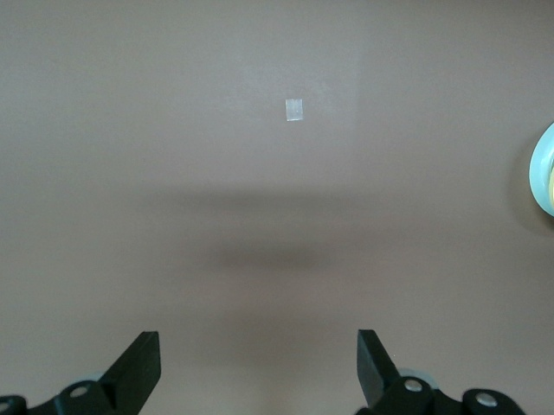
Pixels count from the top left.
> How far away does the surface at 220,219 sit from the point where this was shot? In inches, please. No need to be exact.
21 inches.
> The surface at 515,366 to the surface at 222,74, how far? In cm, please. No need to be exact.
69 centimeters.
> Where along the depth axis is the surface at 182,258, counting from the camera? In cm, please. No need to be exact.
54 centimeters.
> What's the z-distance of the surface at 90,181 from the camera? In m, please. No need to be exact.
0.51 meters.
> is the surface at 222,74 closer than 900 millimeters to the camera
Yes.
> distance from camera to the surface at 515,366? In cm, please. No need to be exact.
59 centimeters.
